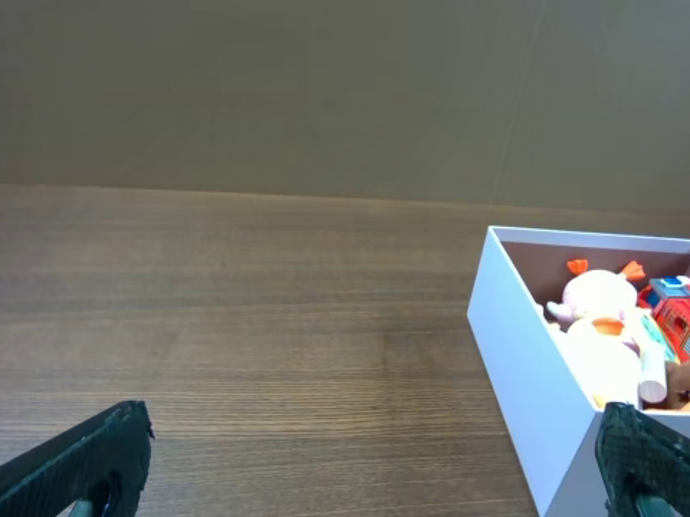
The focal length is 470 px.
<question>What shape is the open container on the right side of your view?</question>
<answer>Rectangular box</answer>
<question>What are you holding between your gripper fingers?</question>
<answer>Nothing</answer>
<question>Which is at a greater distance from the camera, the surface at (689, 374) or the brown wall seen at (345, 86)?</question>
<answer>the brown wall seen at (345, 86)</answer>
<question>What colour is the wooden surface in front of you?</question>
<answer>Brown</answer>
